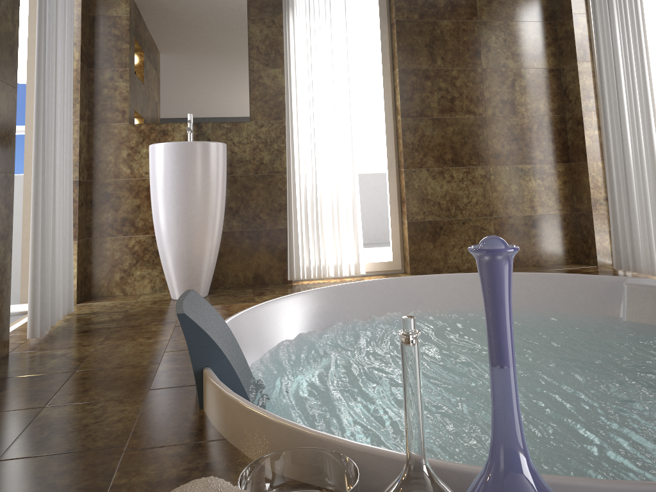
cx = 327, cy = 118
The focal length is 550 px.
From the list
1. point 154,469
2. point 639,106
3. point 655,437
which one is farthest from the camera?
point 639,106

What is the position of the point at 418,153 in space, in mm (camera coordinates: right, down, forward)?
(633, 243, 3869)

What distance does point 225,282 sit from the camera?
353 cm

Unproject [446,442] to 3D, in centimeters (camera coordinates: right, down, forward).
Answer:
(24, 65, 111)

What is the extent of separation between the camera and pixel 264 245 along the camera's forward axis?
360 centimetres

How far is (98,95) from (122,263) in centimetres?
107

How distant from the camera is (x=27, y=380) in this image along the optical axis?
1854mm

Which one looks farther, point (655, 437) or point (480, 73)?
point (480, 73)

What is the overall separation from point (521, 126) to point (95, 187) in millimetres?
2946

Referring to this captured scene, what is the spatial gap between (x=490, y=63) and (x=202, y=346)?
3305 millimetres

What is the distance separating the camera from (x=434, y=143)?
12.8 feet

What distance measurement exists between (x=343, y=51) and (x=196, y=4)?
1.05 m

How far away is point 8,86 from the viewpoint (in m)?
2.25

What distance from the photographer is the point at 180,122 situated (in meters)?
3.60

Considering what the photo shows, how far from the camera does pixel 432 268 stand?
3778 mm

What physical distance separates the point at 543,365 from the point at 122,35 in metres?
3.10

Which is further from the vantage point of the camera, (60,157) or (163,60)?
(163,60)

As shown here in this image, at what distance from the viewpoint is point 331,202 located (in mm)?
3669

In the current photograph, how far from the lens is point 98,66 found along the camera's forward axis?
3.57m

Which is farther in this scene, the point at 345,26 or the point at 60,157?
the point at 345,26

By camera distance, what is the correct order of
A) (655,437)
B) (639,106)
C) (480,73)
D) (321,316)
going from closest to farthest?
(655,437) → (321,316) → (639,106) → (480,73)

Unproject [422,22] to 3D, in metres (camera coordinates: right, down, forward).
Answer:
(0.68, -0.70, 4.01)

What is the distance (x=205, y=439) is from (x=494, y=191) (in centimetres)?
319
